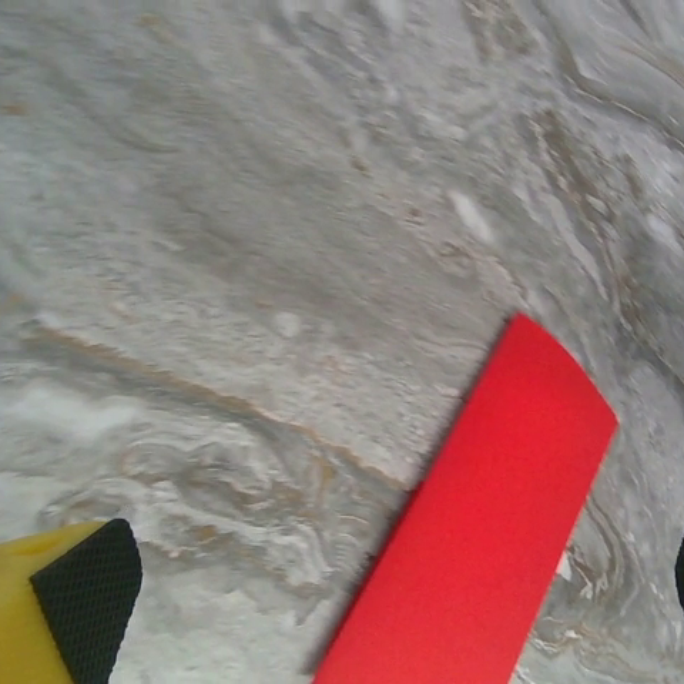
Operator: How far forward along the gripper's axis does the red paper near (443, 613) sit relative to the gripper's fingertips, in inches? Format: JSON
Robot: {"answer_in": 4.0}
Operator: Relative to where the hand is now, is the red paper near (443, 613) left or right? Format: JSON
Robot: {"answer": "right"}
